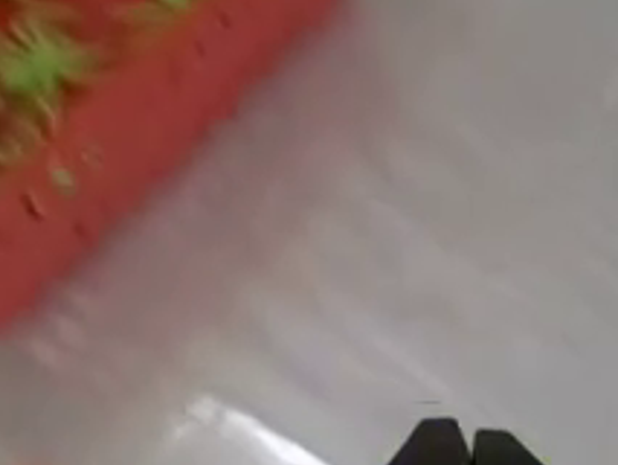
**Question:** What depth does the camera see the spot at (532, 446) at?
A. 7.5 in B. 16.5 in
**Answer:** A.

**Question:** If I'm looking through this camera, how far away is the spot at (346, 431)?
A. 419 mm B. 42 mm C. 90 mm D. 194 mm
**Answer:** D.

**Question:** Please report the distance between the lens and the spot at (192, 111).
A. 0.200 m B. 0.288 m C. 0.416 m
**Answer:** A.

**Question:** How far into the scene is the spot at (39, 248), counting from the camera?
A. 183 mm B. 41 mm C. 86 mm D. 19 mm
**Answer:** A.

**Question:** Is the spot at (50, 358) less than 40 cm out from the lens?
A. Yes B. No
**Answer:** A.

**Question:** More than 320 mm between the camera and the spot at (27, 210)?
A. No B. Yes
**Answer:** A.

